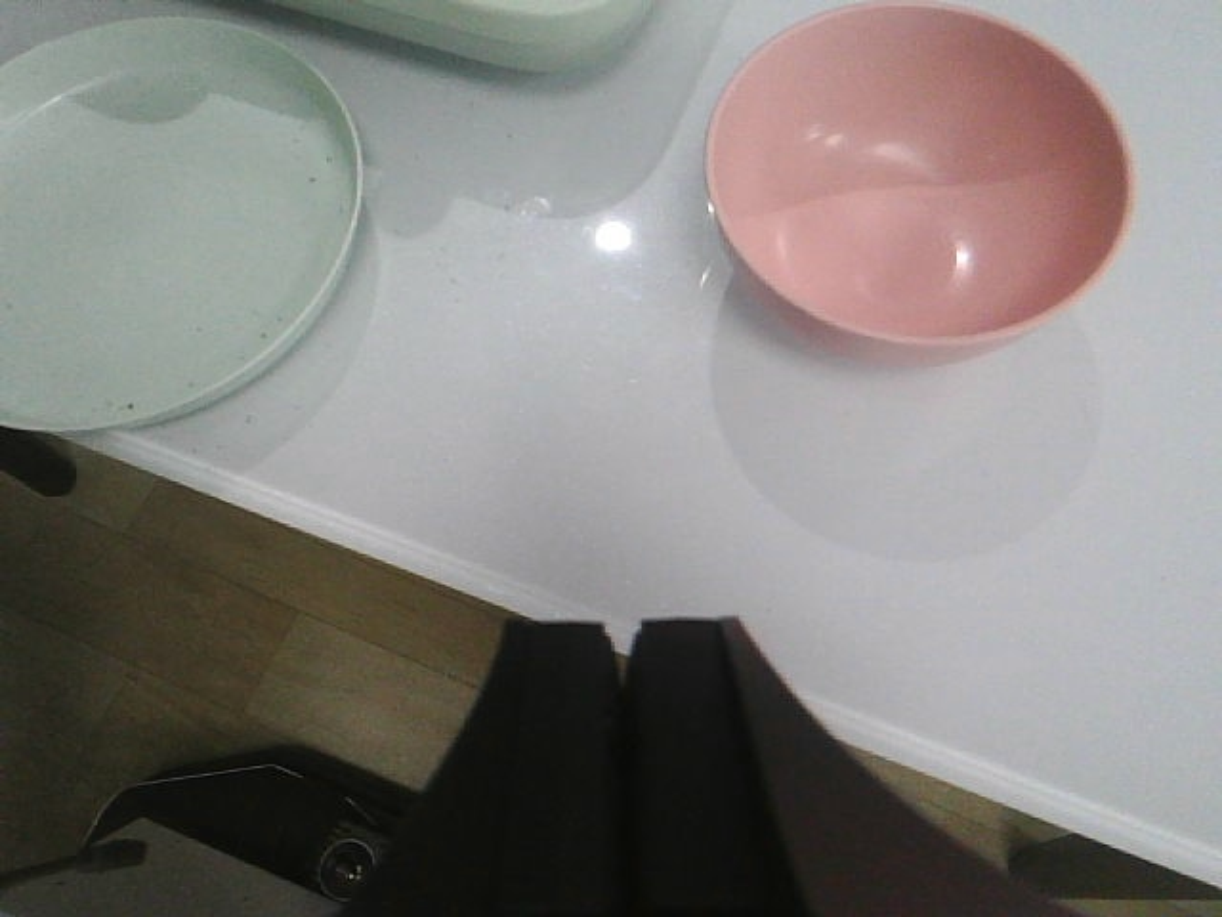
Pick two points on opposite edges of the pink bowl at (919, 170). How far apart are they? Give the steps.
Physical size: about 13.0 cm
Edges: (707, 174), (1129, 174)
Apparent size = 1129 - 707 = 422 px
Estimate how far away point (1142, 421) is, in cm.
32.8
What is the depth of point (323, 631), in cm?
108.8
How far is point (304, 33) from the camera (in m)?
0.410
